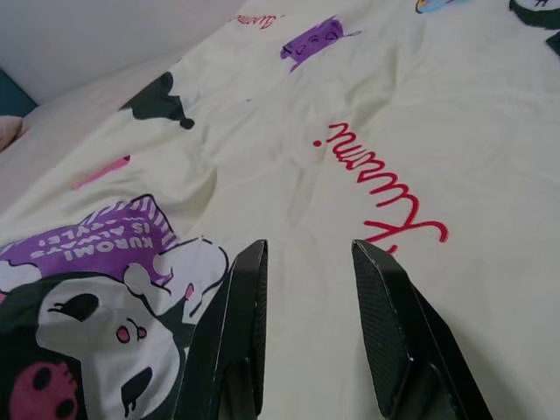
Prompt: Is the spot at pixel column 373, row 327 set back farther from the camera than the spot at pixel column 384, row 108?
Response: nope

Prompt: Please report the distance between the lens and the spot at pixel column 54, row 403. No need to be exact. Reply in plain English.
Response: 183 mm, roughly.

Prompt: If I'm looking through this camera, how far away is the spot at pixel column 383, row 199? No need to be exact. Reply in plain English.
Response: Depth: 204 mm.

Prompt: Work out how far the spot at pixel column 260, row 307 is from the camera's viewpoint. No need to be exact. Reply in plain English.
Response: 79 mm.

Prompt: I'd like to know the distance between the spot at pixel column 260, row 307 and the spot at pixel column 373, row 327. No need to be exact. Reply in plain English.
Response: Just about 31 mm.

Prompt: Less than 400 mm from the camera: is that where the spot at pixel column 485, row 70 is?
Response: yep

